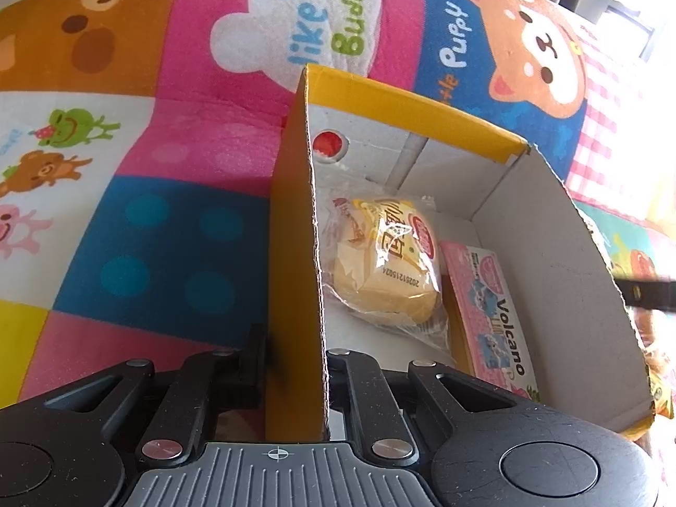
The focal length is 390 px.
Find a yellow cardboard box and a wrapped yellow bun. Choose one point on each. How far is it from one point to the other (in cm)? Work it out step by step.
Yellow cardboard box: at (588, 289), depth ≈ 14.8 cm
Wrapped yellow bun: at (385, 273), depth ≈ 17.1 cm
Gap in the image plane ≈ 10.4 cm
Depth gap = 17.1 - 14.8 = 2.3 cm
Total distance = √(gap in the image plane² + depth gap²) = √(10.4² + 2.3²) = 10.7 cm
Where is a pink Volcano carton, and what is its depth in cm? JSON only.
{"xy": [492, 310], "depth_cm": 18.6}
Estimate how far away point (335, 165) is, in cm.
23.3
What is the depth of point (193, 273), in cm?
18.1
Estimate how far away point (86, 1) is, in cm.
24.8
